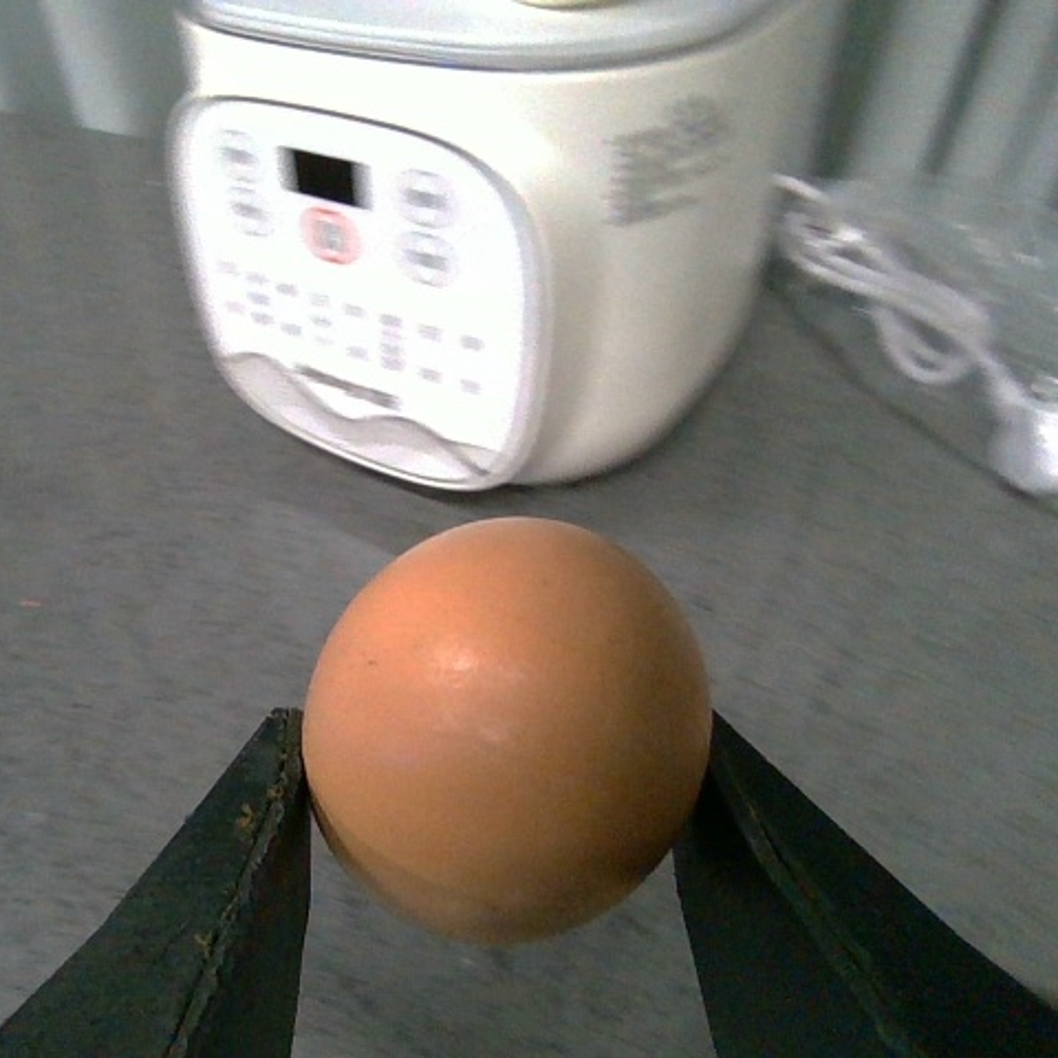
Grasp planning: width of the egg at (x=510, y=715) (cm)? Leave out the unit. 4
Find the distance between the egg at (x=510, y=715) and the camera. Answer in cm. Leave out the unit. 7
